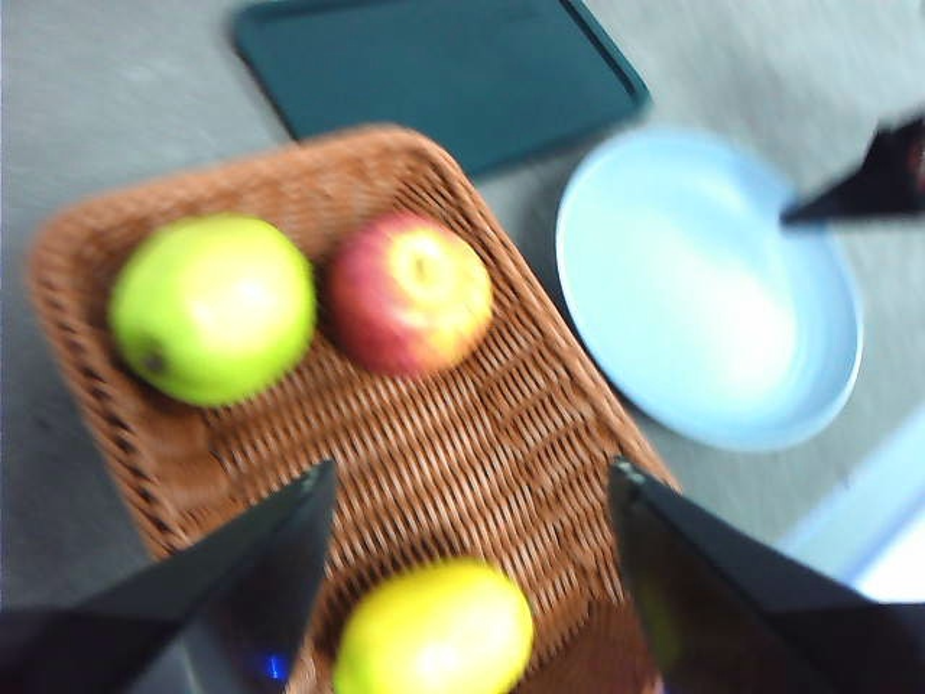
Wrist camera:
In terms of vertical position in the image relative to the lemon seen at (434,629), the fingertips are further up.
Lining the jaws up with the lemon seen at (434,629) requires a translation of 1.5 centimetres to the left and 11.2 centimetres down.
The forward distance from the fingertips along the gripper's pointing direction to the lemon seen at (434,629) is 8.7 centimetres.
